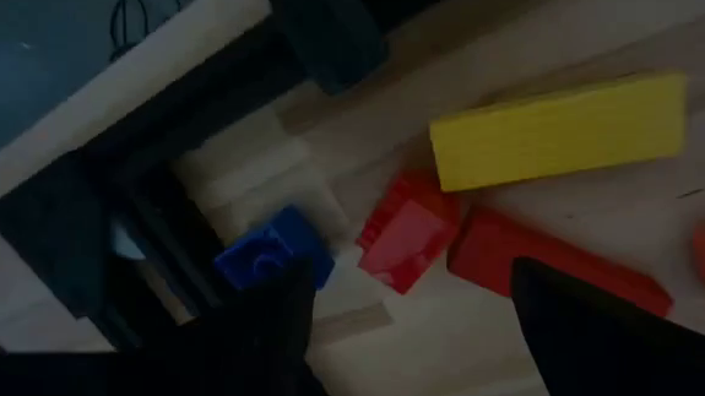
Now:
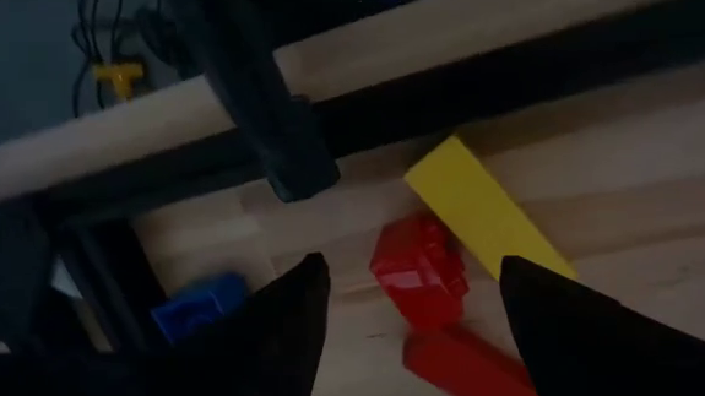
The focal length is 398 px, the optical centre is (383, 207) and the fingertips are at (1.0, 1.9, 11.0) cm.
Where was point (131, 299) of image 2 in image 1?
[193, 253]
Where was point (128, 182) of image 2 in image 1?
[158, 116]
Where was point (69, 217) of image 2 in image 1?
[115, 175]
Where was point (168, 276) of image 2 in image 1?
[224, 224]
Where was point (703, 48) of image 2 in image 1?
out of view
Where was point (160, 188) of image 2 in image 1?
[191, 115]
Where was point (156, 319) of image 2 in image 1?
[221, 267]
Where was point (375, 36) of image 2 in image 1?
out of view
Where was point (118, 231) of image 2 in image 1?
[165, 184]
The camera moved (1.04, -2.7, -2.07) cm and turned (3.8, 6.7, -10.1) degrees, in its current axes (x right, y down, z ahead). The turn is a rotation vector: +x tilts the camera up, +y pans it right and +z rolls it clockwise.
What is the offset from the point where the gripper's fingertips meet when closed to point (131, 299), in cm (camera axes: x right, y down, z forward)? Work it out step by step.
In image 1: (193, 253)
Lens distortion: small
Without the rotation = (193, 253) rotated by (-3.8, -6.7, 10.1) degrees = (123, 243)
Parallax in y = 243 - 299 = -56 px
Pixels from centre = 243 - 207 = 36 px
Depth = (focal length * move down - pixels from centre * move ahead) / parallax = (398 * (-2.7) - 36 * (-2.07)) / (-56) = (-1074.6 - (-74.52)) / (-56) = -1000.08 / (-56) = 17.9 cm
Right of the camera: about -11.5 cm
Down from the camera: about 4.2 cm
From the fingertips = (right, down, depth) - fingertips = (-11.5, 4.2, 17.9) - (1.0, 1.9, 11.0) = (-12.5, 2.3, 6.9) cm
Between the fingers? no
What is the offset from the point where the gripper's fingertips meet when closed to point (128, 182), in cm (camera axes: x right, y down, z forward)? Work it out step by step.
In image 1: (158, 116)
Lens distortion: small
Without the rotation = (158, 116) rotated by (-3.8, -6.7, 10.1) degrees = (116, 93)
Parallax in y = 93 - 182 = -89 px
Pixels from centre = 93 - 207 = -114 px
Depth = (focal length * move down - pixels from centre * move ahead) / parallax = (398 * (-2.7) - (-114) * (-2.07)) / (-89) = (-1074.6 - 235.98) / (-89) = -1310.58 / (-89) = 14.7 cm
Right of the camera: about -9.6 cm
Down from the camera: about -0.9 cm
From the fingertips = (right, down, depth) - fingertips = (-9.6, -0.9, 14.7) - (1.0, 1.9, 11.0) = (-10.6, -2.8, 3.7) cm
Between the fingers? no
